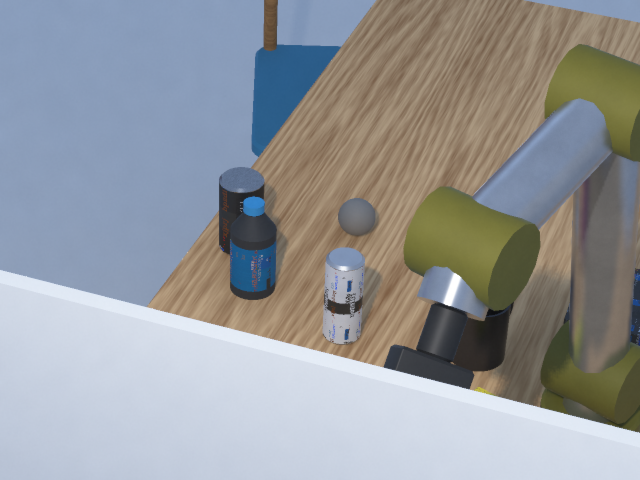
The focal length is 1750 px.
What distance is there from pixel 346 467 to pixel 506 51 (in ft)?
5.00

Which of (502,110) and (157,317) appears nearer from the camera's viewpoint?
(157,317)

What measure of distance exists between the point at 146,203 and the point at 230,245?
4.999ft

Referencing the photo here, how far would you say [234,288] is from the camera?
2506 millimetres

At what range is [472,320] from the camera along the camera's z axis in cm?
234.1

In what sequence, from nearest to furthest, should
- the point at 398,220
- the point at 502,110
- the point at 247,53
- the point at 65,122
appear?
1. the point at 398,220
2. the point at 502,110
3. the point at 65,122
4. the point at 247,53

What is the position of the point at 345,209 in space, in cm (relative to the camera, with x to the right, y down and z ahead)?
(3.8, -4.6, 261.6)

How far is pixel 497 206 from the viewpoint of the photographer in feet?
6.12

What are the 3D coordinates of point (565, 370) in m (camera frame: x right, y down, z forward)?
(0.312, 0.166, 2.224)

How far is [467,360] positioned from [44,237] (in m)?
1.69

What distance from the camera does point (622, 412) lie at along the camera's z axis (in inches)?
87.57

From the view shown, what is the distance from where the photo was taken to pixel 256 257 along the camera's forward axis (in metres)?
2.46

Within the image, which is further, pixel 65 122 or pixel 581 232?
pixel 65 122

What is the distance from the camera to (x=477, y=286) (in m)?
1.84

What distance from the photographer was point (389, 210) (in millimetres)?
2704

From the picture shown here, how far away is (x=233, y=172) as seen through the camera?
2552 millimetres

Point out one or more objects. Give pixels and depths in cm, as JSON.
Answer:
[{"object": "ball", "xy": [356, 216], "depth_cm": 260.7}]

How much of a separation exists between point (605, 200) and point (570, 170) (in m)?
0.13
